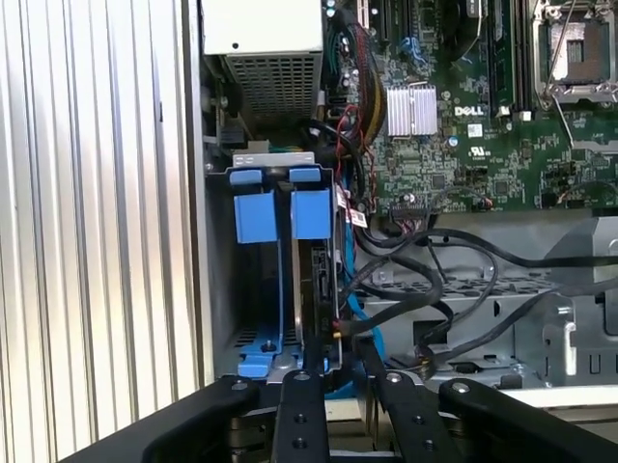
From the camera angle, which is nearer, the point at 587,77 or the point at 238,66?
the point at 238,66

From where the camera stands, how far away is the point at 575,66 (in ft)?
1.141

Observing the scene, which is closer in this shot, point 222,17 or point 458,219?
point 222,17

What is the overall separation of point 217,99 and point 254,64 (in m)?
0.029

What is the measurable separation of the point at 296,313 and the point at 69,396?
0.271 m

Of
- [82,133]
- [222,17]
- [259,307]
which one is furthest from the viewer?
[82,133]

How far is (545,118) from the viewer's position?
1.148ft

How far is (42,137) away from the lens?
347 millimetres

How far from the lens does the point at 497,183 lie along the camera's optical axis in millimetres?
350

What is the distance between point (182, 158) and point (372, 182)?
0.580 feet

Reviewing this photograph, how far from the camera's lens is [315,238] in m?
0.206

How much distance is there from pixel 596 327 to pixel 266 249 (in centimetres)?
25.9

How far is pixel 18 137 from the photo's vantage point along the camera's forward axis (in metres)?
0.347

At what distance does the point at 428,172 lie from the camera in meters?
0.347

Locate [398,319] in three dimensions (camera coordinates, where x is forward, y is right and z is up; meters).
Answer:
(0.268, 0.063, -0.058)

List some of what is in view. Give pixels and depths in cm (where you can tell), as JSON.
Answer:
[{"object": "disk", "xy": [316, 284], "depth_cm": 21.2}, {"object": "thin blue cable", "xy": [352, 301]}]

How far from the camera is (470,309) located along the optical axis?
268mm

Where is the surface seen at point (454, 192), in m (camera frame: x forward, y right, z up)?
(0.349, 0.133, 0.041)
